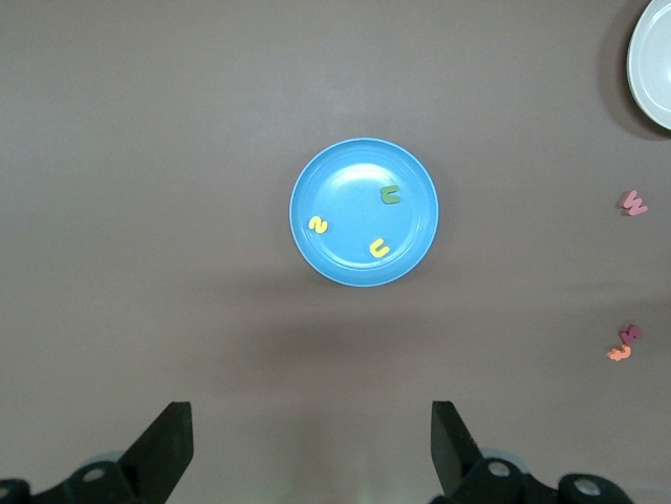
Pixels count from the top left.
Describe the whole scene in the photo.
A blue plate holding a few small colourful letter shapes sits on a plain grey-brown surface. More small letters lie off to the right, and part of a white dish shows in the top right corner. Two dark gripper fingers reach in from the bottom edge.
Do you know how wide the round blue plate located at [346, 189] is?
Approx. 200 mm
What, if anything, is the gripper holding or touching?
Nothing
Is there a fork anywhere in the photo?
No, there is no fork in view.
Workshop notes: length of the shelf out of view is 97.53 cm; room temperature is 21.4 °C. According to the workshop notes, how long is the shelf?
The shelf is 97.53 cm long.
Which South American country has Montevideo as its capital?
Uruguay
